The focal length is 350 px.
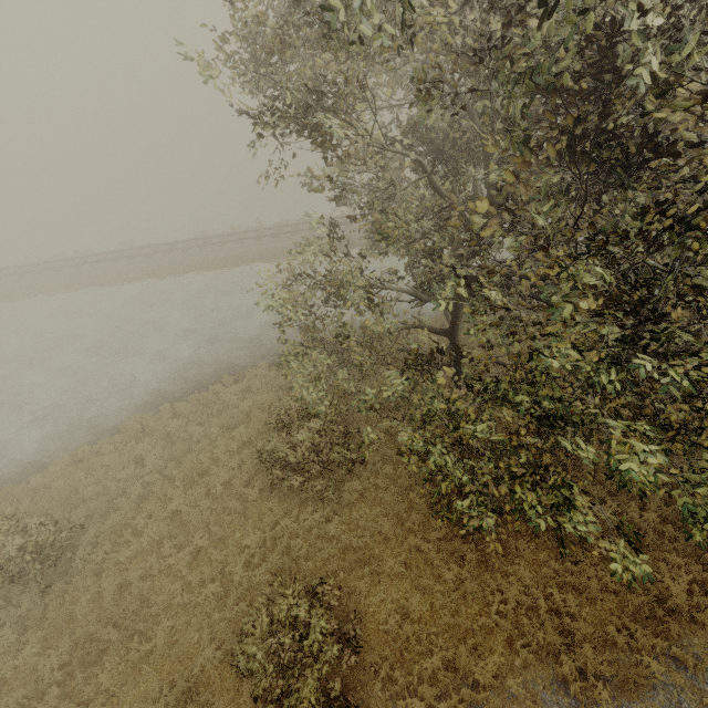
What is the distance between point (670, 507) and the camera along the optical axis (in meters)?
9.71

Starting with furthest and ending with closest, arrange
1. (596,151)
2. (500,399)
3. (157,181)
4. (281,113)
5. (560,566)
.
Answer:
(157,181)
(560,566)
(500,399)
(281,113)
(596,151)

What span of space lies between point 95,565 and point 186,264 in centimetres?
2105

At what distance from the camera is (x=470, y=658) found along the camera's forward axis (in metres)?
7.51

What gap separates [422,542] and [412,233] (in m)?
8.27

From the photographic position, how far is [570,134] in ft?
15.2

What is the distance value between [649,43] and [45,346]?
2742 cm

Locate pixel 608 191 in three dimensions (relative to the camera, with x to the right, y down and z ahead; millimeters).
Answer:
(3317, -2108, 4605)

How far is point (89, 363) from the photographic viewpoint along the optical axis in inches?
747

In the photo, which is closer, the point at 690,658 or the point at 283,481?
the point at 690,658

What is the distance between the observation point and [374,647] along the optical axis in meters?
8.34

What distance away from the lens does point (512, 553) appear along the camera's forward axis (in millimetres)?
9500

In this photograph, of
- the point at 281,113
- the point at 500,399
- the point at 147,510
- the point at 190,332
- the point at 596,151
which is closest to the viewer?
the point at 596,151

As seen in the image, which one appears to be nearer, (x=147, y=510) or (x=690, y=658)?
(x=690, y=658)

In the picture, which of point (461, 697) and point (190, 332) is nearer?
point (461, 697)

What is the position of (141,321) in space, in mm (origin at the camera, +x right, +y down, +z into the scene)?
(-13065, -2002, 21719)

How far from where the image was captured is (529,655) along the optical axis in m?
7.66

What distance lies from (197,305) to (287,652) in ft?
64.6

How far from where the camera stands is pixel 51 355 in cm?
2005

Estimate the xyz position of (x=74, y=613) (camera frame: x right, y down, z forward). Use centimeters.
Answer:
(-735, 683, 932)
